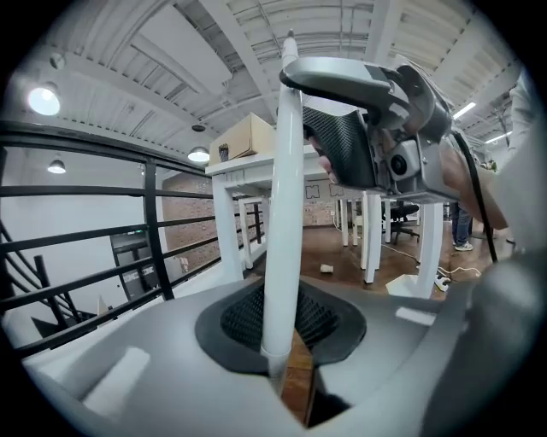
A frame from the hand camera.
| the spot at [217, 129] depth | 289.8 centimeters |
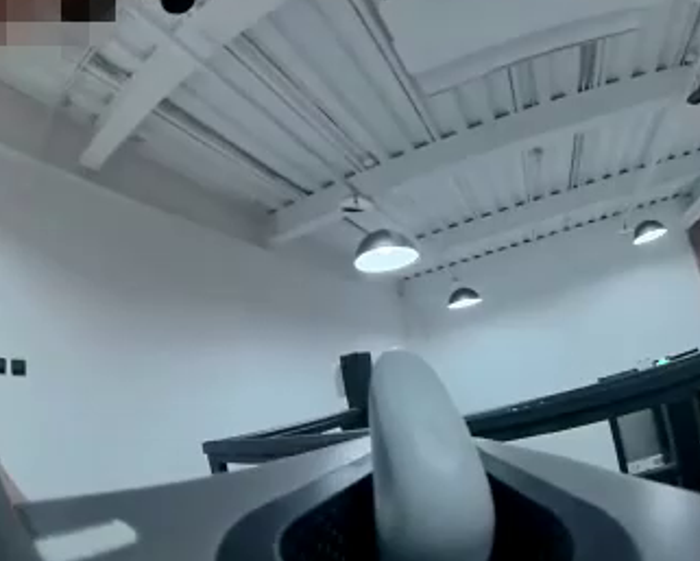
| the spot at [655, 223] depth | 290.0 centimeters |
